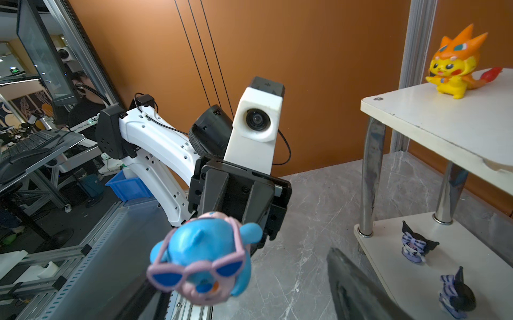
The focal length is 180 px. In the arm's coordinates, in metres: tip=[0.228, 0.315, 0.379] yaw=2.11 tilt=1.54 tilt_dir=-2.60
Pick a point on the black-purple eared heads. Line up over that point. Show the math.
Black-purple eared heads: pixel (416, 247)
Where the gripper would land: (248, 257)
Offset right in the image ≈ 0.244 m
Offset up in the image ≈ 0.139 m
Image right, in the arm's axes = (cos(yaw), sin(yaw)) = (cos(2.11), sin(2.11)) = (-0.513, 0.858)
Image up, in the arm's axes = (-sin(yaw), cos(yaw)) = (-0.858, -0.513)
Move = offset right · image right + offset up · image up = 0.244 · (-0.513, 0.858) + 0.139 · (-0.858, -0.513) = (-0.244, 0.138) m
New position = tip + move = (0.228, 0.315) + (-0.244, 0.138) = (-0.016, 0.453) m
Distance to move = √((-0.244)² + 0.138²) = 0.280 m
Lined up before the move (within 0.02 m)? 0.280 ≥ 0.02, so no
